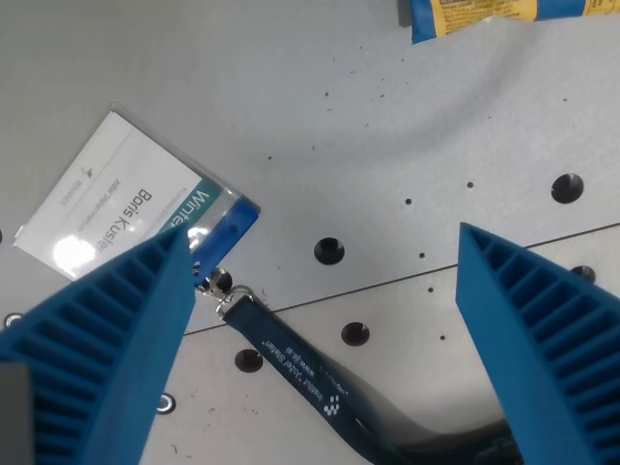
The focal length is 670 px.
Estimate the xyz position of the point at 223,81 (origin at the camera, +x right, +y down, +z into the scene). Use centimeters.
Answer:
(-4.6, -8.0, 35.7)

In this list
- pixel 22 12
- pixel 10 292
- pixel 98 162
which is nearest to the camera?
pixel 22 12

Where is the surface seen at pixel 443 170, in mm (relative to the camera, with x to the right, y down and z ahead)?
(76, -35, 379)

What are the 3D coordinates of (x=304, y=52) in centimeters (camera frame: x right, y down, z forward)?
(-0.3, -9.4, 35.1)

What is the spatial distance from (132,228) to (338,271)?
0.124 metres

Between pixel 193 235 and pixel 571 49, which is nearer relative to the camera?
pixel 571 49

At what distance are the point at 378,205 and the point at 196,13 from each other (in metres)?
0.143

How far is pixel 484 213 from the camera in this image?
0.390m

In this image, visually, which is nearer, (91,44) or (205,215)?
(91,44)

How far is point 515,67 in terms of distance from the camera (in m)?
0.354

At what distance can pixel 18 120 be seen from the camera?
1.205 feet

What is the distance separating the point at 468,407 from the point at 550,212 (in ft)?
0.483

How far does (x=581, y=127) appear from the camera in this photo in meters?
0.368

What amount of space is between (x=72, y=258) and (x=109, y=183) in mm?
54

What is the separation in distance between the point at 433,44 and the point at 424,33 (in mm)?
24

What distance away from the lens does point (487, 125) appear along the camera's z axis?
0.368m

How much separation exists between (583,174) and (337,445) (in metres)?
0.240

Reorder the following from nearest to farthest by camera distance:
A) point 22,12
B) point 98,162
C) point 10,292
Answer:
point 22,12 < point 98,162 < point 10,292

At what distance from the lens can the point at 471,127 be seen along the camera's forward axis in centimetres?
36.8

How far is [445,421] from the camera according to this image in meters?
0.455

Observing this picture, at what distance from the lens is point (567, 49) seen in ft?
1.146

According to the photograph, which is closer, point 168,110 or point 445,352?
point 168,110

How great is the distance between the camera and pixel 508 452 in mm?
444
